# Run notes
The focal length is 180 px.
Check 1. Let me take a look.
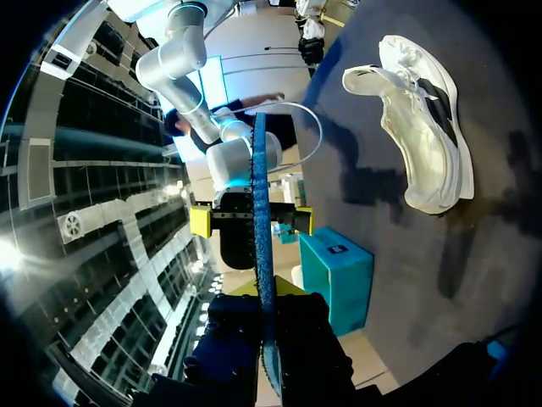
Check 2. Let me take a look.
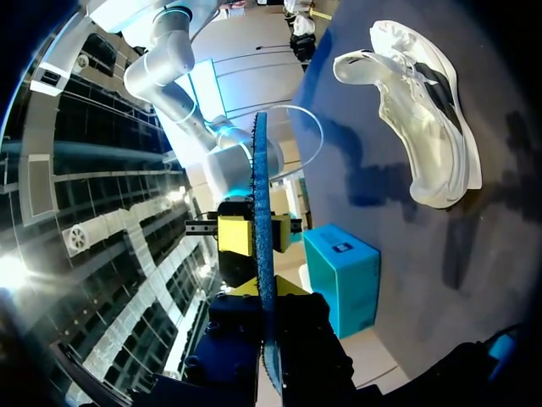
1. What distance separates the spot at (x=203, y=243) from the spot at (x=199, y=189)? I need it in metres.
4.99
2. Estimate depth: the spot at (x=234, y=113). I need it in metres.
1.96
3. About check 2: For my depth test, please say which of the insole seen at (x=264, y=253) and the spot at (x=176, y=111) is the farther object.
spot at (x=176, y=111)
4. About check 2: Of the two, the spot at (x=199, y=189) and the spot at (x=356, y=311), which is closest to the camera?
spot at (x=356, y=311)
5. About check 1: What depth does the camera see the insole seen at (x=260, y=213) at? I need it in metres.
0.08
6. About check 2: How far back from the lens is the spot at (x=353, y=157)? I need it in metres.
0.45
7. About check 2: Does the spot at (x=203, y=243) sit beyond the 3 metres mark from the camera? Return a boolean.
True
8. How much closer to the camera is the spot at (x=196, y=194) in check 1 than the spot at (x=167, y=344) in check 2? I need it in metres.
1.06
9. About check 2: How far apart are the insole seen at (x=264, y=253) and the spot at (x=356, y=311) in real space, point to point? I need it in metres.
0.52
